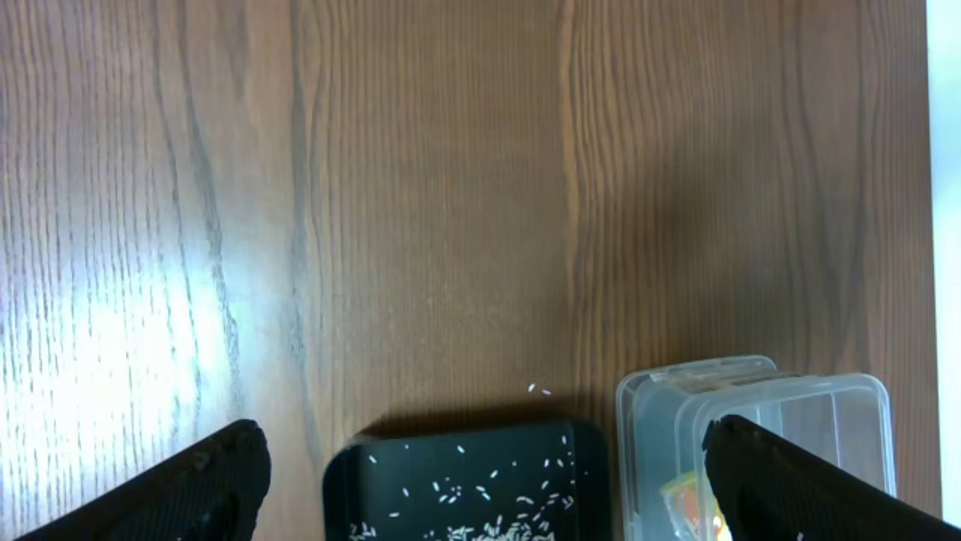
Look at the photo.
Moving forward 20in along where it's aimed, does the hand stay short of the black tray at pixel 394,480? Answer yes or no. No.
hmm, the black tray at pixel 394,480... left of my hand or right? Left.
